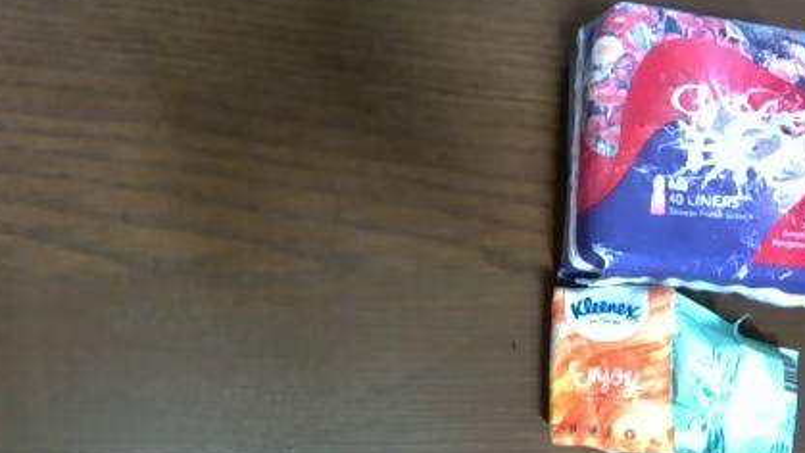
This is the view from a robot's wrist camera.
Q1. For grasp planning, which is the physically smaller object: the purple liner pack at pixel (711, 167) or the glossy orange packet at pixel (613, 321)?
A1. The glossy orange packet.

Q2. Pick the teal packet at pixel (736, 375) as your reference: is the glossy orange packet at pixel (613, 321) to the left or to the right in the frame?
A2. Left.

Q3. Going from the purple liner pack at pixel (711, 167) to the glossy orange packet at pixel (613, 321), what are the camera-frame left/right, up/down and forward/back distances?
A3. Left 3.5 cm, down 6.6 cm, forward 1.7 cm.

Q4. As the frame is displayed, does the teal packet at pixel (736, 375) sit down or up from the purple liner pack at pixel (711, 167)?
A4. Down.

